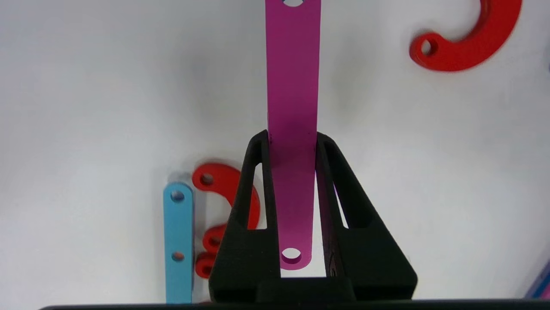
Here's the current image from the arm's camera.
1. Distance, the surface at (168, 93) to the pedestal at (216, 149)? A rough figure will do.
Not visible.
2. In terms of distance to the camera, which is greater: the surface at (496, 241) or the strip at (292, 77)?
The surface at (496, 241).
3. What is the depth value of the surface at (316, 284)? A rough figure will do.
6 centimetres.
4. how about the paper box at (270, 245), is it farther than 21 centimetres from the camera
Paper box not found.
